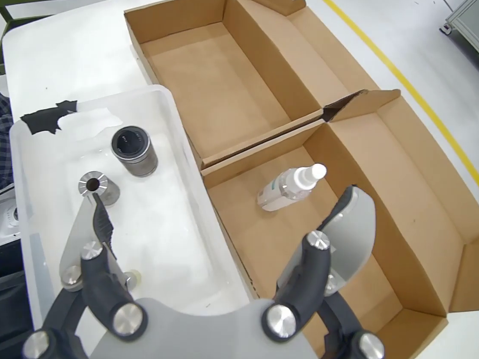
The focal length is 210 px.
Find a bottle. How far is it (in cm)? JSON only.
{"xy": [294, 183], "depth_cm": 22.4}
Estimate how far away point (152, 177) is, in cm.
32.4
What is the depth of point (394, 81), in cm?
131.4
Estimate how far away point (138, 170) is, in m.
0.30
